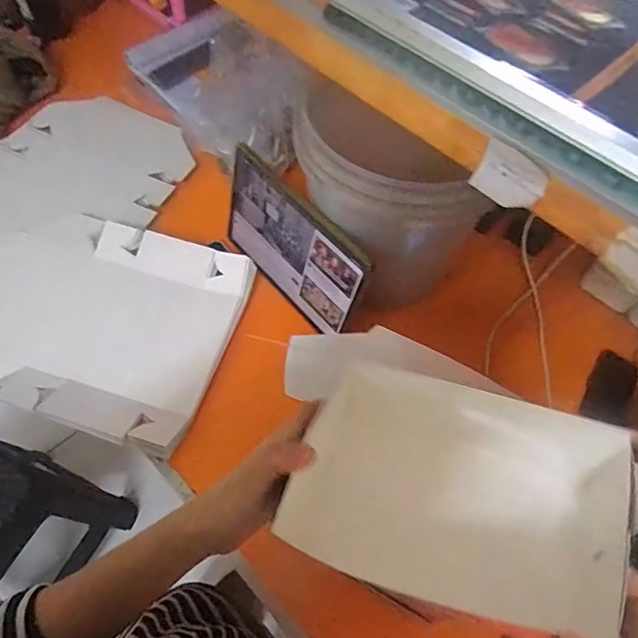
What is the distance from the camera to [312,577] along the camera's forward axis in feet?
1.903

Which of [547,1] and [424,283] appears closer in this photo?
[547,1]

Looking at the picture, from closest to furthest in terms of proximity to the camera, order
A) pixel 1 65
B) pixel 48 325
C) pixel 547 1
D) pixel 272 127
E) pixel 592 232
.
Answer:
pixel 592 232
pixel 547 1
pixel 48 325
pixel 272 127
pixel 1 65

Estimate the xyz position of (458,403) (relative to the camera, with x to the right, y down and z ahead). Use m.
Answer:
(0.111, 0.067, 0.378)

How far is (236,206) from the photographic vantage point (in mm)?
676

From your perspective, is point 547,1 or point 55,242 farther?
point 55,242

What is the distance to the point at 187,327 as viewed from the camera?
2.156ft

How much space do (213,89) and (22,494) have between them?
78.6cm

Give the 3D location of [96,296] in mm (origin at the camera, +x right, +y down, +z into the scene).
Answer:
(-308, -32, 655)

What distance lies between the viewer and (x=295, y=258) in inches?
24.48

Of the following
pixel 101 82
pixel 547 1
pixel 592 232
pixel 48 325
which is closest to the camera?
pixel 592 232

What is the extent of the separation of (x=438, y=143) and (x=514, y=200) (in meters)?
0.087

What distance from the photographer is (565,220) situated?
36.5 centimetres

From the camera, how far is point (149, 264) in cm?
67.9

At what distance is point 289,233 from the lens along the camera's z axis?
611 mm

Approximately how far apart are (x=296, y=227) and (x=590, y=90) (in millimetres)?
333

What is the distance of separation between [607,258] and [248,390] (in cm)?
42.0

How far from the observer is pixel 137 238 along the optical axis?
0.680 m

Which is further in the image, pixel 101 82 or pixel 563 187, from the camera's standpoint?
pixel 101 82

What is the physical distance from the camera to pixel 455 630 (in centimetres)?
50.4

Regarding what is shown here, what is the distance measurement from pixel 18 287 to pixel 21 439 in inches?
34.57

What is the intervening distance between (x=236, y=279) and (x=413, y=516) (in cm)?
40.4

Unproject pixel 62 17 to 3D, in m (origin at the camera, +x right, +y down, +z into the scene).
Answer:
(-0.528, -0.621, 0.977)
